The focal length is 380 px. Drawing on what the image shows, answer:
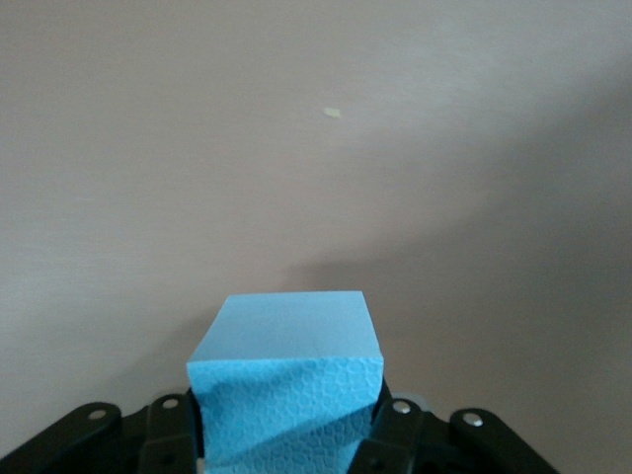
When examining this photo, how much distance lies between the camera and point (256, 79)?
0.720 feet

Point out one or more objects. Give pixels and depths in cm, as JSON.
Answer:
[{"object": "light blue block", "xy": [286, 380], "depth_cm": 11.7}]

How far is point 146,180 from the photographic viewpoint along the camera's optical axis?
0.22 meters

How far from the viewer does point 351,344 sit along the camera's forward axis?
12.5cm

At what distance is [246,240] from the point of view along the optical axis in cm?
22.5

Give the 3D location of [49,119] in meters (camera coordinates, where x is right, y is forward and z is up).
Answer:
(-0.150, 0.211, 0.068)

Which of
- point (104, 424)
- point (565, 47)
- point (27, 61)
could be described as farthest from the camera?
point (565, 47)

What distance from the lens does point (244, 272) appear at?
22.6cm

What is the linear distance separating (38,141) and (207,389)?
0.18 m

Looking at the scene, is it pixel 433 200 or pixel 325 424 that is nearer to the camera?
pixel 325 424

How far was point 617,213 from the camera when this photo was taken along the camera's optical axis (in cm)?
24.6

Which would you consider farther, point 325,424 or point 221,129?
point 221,129

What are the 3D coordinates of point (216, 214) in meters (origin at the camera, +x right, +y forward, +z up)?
(-0.060, 0.223, 0.015)

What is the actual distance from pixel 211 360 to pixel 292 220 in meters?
0.12

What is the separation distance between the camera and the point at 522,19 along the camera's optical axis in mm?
234

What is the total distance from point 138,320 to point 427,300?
0.566 ft

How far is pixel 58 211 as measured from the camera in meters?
0.21

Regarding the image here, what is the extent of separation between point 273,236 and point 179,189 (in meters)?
0.06
